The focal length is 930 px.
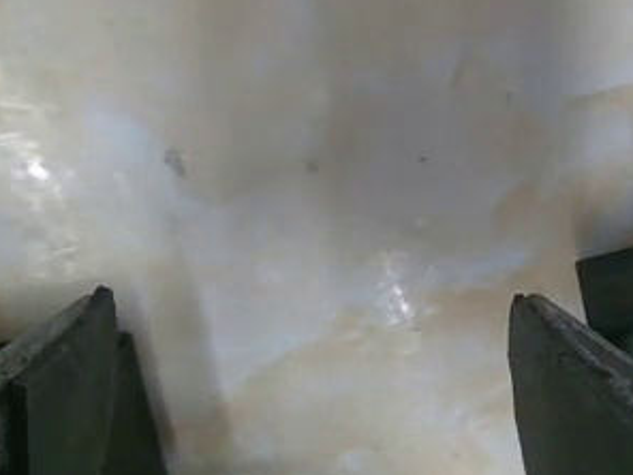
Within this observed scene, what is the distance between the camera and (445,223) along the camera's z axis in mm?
165

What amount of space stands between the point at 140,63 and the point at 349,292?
0.057 meters

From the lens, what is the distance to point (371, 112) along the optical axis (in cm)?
15.9

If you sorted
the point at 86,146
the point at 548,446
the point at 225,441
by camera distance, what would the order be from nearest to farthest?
the point at 548,446 < the point at 86,146 < the point at 225,441

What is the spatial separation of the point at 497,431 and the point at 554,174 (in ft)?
0.177

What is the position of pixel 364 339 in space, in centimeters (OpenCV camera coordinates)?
(0.9, 1.9, 17.8)

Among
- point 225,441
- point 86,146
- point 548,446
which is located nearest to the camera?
point 548,446

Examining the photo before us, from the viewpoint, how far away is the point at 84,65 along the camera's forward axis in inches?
6.49

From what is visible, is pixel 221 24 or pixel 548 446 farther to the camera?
pixel 221 24

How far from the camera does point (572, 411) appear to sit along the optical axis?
0.368 feet

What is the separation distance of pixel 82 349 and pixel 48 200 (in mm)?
59

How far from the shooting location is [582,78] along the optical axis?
0.151 meters

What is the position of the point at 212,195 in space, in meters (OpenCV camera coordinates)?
(-0.019, -0.008, 0.171)

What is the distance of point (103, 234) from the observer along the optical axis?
0.584 ft

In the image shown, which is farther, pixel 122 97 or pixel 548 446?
pixel 122 97

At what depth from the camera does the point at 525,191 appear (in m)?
0.160

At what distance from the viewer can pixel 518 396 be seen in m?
0.142

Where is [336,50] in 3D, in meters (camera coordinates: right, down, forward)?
(0.003, -0.032, 0.156)

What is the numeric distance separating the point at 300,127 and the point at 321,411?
0.059 m

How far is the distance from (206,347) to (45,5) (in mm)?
71

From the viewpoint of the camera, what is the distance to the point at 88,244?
0.589ft
